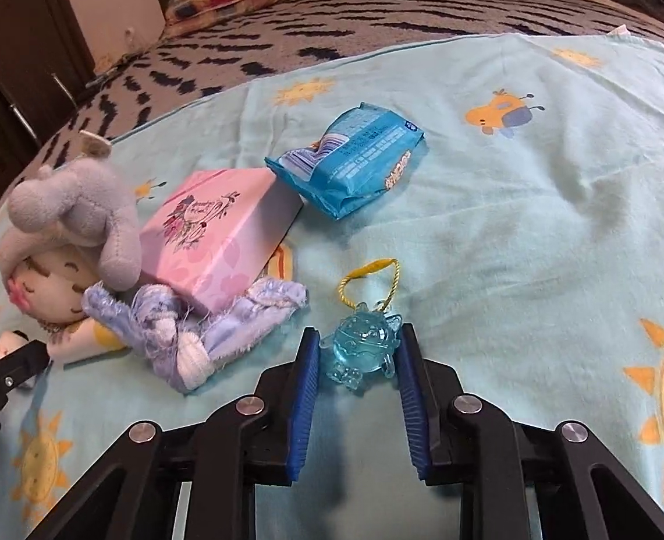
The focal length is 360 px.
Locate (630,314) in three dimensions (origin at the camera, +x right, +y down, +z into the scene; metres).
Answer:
(0.102, 0.017, 0.091)

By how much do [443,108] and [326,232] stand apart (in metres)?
0.13

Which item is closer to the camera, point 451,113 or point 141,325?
point 141,325

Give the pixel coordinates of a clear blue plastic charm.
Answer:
[362, 346]

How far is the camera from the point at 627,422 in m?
0.07

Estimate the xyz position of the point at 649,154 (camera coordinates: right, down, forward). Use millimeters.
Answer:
(186, -66, 140)

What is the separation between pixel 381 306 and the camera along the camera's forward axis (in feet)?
0.42

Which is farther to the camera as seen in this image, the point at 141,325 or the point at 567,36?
the point at 567,36

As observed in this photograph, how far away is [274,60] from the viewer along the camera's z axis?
41.1cm

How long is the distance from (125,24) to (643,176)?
2037 mm

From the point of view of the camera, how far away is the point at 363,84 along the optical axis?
275 millimetres

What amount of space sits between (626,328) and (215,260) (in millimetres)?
155

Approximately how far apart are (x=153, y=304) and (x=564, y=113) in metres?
0.26

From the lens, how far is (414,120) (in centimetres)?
21.4

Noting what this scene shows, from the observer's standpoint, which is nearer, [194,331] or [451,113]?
[194,331]

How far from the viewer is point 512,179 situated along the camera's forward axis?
0.15 metres

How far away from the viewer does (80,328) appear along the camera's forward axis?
0.15 metres

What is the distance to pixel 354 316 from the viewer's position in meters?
0.12
